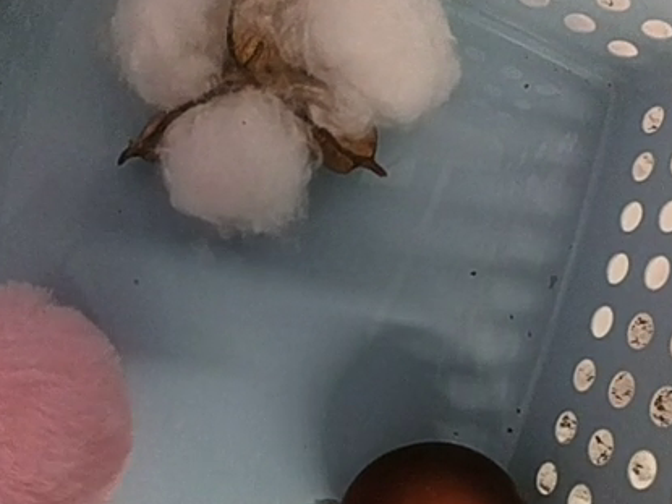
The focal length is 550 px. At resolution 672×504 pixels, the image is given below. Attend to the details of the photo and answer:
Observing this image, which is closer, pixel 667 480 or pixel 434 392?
pixel 667 480

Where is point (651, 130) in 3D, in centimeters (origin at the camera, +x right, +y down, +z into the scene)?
(8.6, -3.6, 13.2)

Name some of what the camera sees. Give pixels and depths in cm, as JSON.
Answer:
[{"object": "white cotton sprig", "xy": [282, 51], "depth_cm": 11.6}, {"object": "pink pom-pom", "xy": [15, 418], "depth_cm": 9.1}]

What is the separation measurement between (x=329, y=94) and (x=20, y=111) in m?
0.086

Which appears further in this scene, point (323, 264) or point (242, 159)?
point (323, 264)

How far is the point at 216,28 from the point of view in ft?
0.381

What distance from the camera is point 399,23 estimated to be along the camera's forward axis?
4.39 inches

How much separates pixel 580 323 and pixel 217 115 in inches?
4.27

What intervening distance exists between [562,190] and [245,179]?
0.304 ft

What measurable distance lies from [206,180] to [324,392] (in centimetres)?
6.4

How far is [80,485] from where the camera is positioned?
0.097 metres

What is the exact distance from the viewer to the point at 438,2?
115 mm

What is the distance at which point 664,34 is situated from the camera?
0.117 m

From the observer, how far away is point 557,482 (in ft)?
0.408

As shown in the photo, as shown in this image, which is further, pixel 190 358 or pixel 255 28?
pixel 190 358

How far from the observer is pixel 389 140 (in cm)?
14.5

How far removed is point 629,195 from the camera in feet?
0.445

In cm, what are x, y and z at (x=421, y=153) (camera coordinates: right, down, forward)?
(2.3, -2.7, 14.6)
